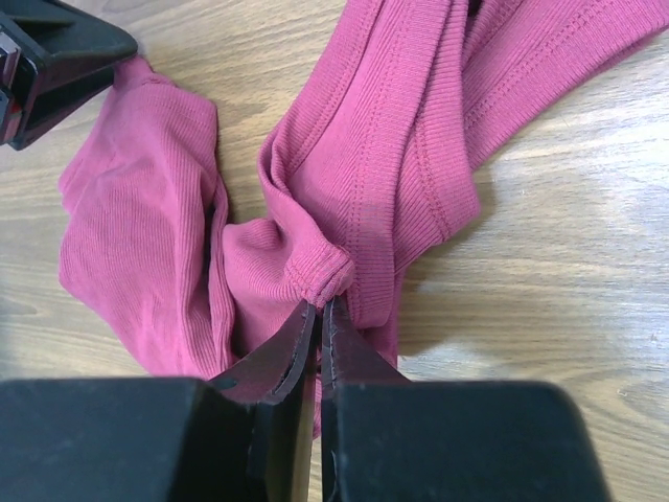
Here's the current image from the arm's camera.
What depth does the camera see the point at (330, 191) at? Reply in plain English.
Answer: The point at (330, 191) has a depth from the camera of 16.9 centimeters.
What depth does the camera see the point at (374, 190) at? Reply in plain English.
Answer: The point at (374, 190) has a depth from the camera of 15.8 centimeters.
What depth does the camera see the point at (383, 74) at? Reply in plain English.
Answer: The point at (383, 74) has a depth from the camera of 15.5 centimeters.
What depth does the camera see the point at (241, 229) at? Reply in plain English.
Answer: The point at (241, 229) has a depth from the camera of 19.1 centimeters.
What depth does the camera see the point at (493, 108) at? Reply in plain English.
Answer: The point at (493, 108) has a depth from the camera of 15.6 centimeters.
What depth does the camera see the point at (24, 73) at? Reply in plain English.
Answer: The point at (24, 73) has a depth from the camera of 18.2 centimeters.
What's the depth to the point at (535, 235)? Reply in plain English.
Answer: From the lens, the point at (535, 235) is about 16.2 centimeters away.
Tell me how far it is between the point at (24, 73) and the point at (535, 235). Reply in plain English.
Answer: Measured point to point, the point at (24, 73) and the point at (535, 235) are 23.0 centimeters apart.
